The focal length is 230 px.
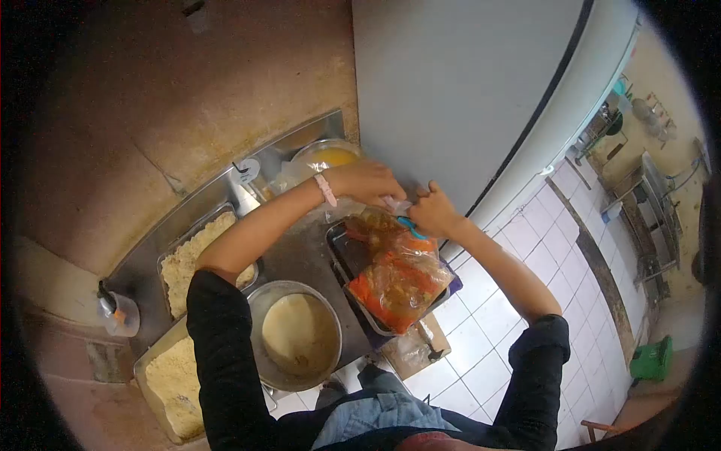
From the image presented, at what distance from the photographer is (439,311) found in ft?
4.368

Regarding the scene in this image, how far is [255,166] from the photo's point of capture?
526 millimetres

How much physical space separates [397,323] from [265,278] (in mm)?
396

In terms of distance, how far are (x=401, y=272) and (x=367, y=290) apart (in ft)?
0.281

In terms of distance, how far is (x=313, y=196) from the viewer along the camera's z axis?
0.309m

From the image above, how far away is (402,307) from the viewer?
0.484m

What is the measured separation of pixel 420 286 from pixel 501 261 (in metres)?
0.215

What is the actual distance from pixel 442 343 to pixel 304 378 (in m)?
0.680

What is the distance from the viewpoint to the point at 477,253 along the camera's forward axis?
13.00 inches

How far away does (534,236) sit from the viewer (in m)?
1.485

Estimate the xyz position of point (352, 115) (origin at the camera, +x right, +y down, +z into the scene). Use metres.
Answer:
(-0.038, -0.364, 0.648)

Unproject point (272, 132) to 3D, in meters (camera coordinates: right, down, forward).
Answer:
(-0.251, -0.275, 0.552)

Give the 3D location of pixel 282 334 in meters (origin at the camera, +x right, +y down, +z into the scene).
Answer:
(-0.203, 0.249, 0.504)

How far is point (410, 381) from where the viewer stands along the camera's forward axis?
46.56 inches

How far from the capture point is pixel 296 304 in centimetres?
54.0

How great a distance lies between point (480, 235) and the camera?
33.5 cm
